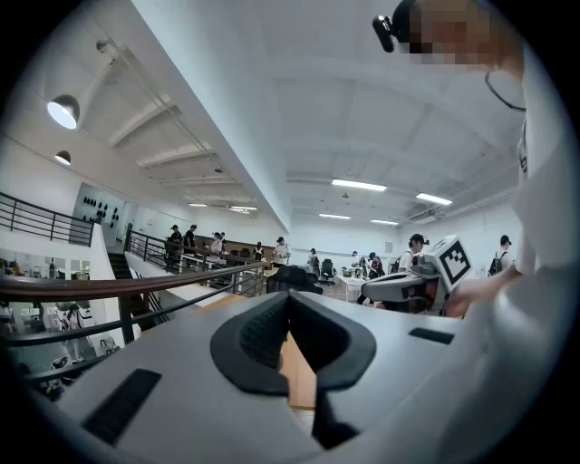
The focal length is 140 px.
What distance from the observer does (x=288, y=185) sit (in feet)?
14.842

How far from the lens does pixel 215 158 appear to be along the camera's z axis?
122.21 inches

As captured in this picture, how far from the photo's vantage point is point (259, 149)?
1.806 metres

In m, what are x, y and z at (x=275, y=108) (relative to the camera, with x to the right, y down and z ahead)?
(-0.232, -2.150, 1.994)

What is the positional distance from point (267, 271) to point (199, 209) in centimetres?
535.2

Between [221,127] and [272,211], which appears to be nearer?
[221,127]

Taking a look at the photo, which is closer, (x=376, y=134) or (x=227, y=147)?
(x=227, y=147)

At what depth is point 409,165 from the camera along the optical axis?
2.640 m

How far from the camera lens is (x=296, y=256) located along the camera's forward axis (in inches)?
224.04

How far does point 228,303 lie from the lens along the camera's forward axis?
1.053m

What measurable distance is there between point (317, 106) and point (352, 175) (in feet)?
7.558

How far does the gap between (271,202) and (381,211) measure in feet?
17.430

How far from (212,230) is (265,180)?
5100 mm

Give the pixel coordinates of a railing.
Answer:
[128, 287]

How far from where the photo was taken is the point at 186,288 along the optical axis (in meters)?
2.782

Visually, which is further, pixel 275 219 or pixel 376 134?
pixel 275 219

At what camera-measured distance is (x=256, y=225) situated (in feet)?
19.307

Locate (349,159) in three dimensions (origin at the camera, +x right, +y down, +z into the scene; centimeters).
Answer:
(153.4, -170.3, 303.1)
